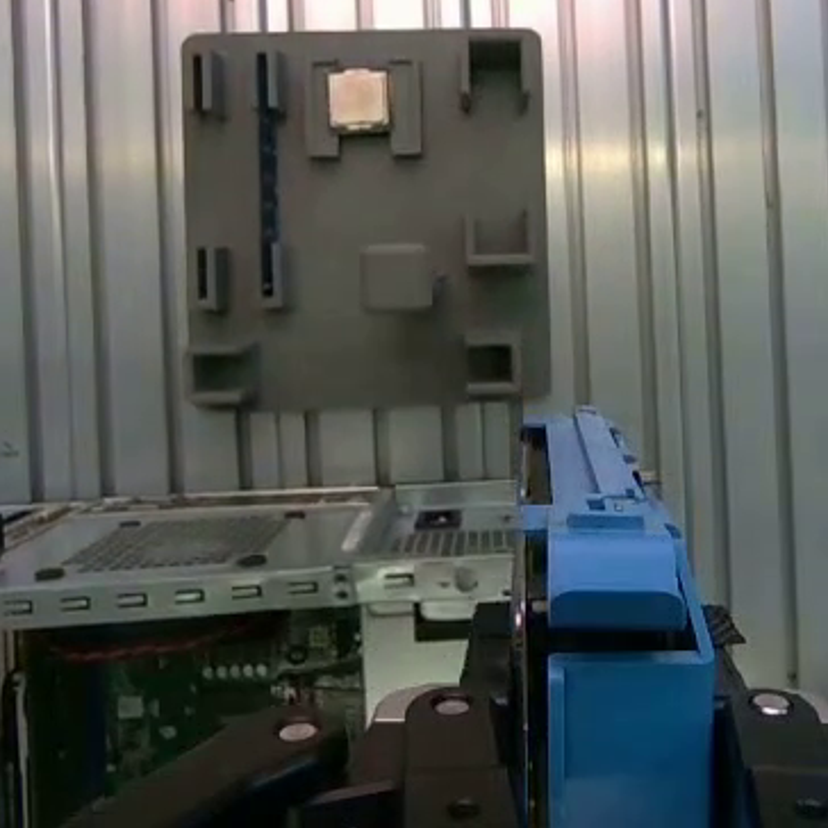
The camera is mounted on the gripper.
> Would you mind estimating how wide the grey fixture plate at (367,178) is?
Approximately 20.5 centimetres.
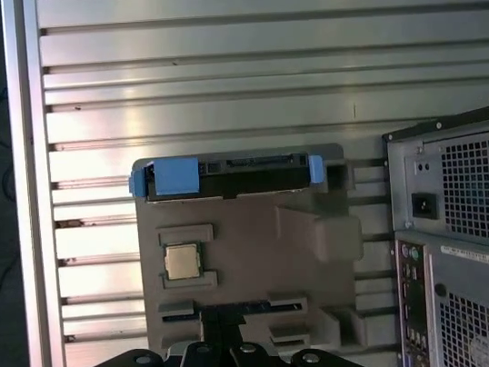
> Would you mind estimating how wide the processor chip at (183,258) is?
Approximately 3.3 centimetres.
